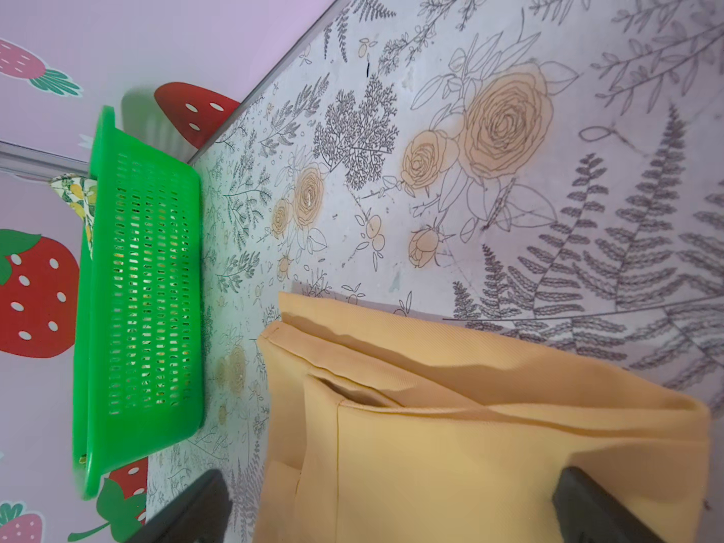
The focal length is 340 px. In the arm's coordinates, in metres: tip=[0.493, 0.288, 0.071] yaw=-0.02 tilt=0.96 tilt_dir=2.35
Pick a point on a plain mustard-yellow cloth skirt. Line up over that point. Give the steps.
Plain mustard-yellow cloth skirt: pixel (430, 422)
Spot straight below the gripper: (473, 461)
Error right in the image ≈ -0.018 m
Error up in the image ≈ 0.010 m
Image right, in the arm's axes = (cos(yaw), sin(yaw)) = (cos(-0.02), sin(-0.02)) = (1.000, -0.020)
Image up, in the arm's axes = (-sin(yaw), cos(yaw)) = (0.020, 1.000)
Move = error right * image right + error up * image up = -0.018 * (1.000, -0.020) + 0.010 * (0.020, 1.000) = (-0.018, 0.010) m
New position = tip + move = (0.493, 0.288) + (-0.018, 0.010) = (0.475, 0.298) m
Distance to move = sqrt((-0.018)^2 + 0.010^2) = 0.021 m
Lined up before moving (within 0.02 m)? 0.021 >= 0.02, so no
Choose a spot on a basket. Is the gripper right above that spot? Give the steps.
Basket: pixel (136, 338)
Spot straight below the gripper: (473, 461)
Error right in the image ≈ -0.337 m
Error up in the image ≈ 0.044 m
Image right, in the arm's axes = (cos(yaw), sin(yaw)) = (cos(-0.02), sin(-0.02)) = (1.000, -0.020)
Image up, in the arm's axes = (-sin(yaw), cos(yaw)) = (0.020, 1.000)
Move = error right * image right + error up * image up = -0.337 * (1.000, -0.020) + 0.044 * (0.020, 1.000) = (-0.336, 0.051) m
New position = tip + move = (0.493, 0.288) + (-0.336, 0.051) = (0.157, 0.339) m
Distance to move = sqrt((-0.336)^2 + 0.051^2) = 0.340 m
Lined up (within 0.02 m)? 0.340 >= 0.02, so no
